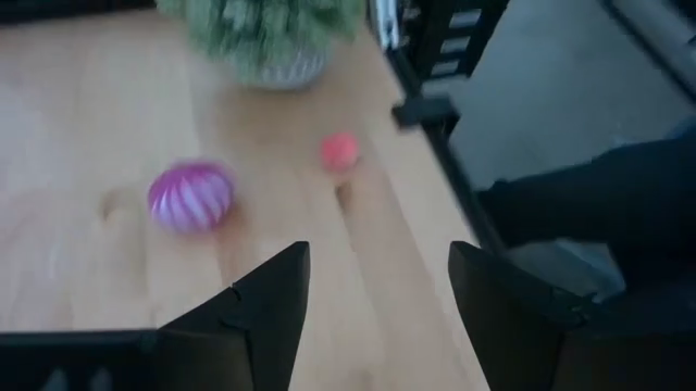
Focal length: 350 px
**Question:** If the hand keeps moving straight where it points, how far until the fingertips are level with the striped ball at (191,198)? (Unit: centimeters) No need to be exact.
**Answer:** Close to 10 centimeters.

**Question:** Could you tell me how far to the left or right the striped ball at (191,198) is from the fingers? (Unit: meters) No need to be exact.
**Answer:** 0.11 meters to the left or so.

